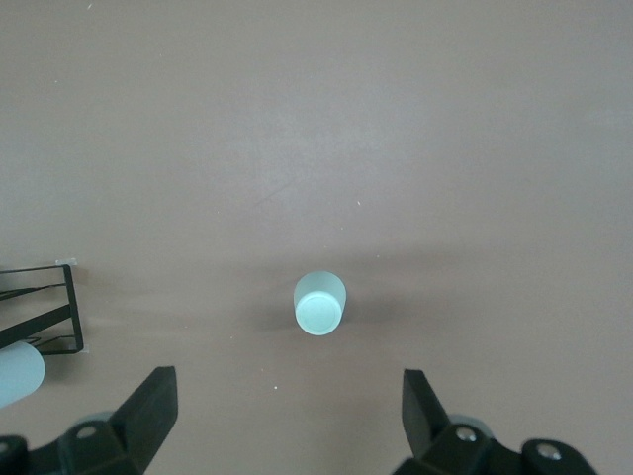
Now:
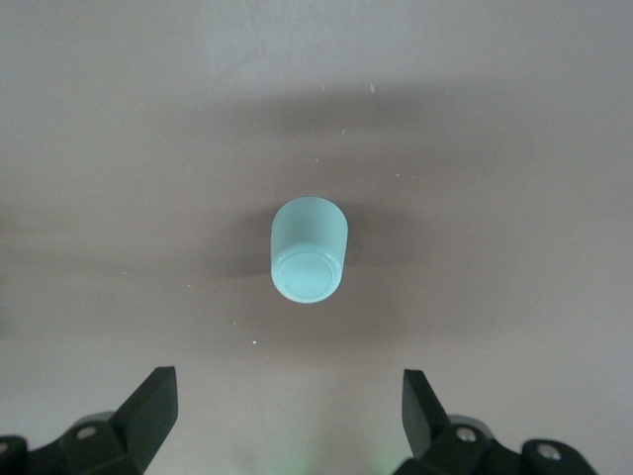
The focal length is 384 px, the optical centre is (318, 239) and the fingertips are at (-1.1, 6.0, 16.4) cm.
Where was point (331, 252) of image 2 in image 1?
[335, 299]
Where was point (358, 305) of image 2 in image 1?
[356, 355]
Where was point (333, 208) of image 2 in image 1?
[338, 279]
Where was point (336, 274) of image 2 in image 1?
[338, 313]
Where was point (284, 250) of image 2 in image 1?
[304, 297]
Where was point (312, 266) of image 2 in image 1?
[322, 307]
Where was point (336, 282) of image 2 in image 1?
[338, 319]
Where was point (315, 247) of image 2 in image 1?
[324, 294]
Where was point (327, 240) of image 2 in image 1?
[333, 291]
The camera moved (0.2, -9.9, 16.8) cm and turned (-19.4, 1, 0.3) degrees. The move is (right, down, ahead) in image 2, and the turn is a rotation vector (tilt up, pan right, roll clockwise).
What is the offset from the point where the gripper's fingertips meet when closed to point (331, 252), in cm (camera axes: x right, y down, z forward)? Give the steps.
Match in image 1: (335, 299)
Lens distortion: small
Corrected for the turn = (335, 299) rotated by (19.4, -1, -0.3) degrees = (328, 168)
Disparity in y = 168 - 252 = -84 px
Pixels from centre = 168 - 239 = -71 px
Depth = (focal length × move down - pixels from centre × move ahead) / disparity = (384 × (-9.9) - (-71) × 16.8) / (-84) = (-3801.6 - (-1192.8)) / (-84) = -2608.8 / (-84) = 31.1 cm
Right of the camera = (x - centre x) × depth / focal length = (331 - 318) × 31.1 / 384 = 1.1 cm
Down from the camera = (y - centre y) × depth / focal length = (252 - 239) × 31.1 / 384 = 1.1 cm
Offset = (right, down, depth) - fingertips = (1.1, 1.1, 31.1) - (-1.1, 6.0, 16.4) = (2.2, -4.9, 14.7) cm
Would the fingertips close on that exact spot? no
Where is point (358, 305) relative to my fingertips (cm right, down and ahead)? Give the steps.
Match in image 1: (356, 355)
Lens distortion: small
Corrected for the turn = (356, 355) rotated by (19.4, -1, -0.3) degrees = (348, 221)
Disparity in y = 221 - 305 = -84 px
Pixels from centre = 221 - 239 = -18 px
Depth = (focal length × move down - pixels from centre × move ahead) / disparity = (384 × (-9.9) - (-18) × 16.8) / (-84) = (-3801.6 - (-302.4)) / (-84) = -3499.2 / (-84) = 41.7 cm
Right of the camera = (x - centre x) × depth / focal length = (358 - 318) × 41.7 / 384 = 4.3 cm
Down from the camera = (y - centre y) × depth / focal length = (305 - 239) × 41.7 / 384 = 7.2 cm
Offset = (right, down, depth) - fingertips = (4.3, 7.2, 41.7) - (-1.1, 6.0, 16.4) = (5.4, 1.2, 25.3) cm
Would the fingertips close on that exact spot? no
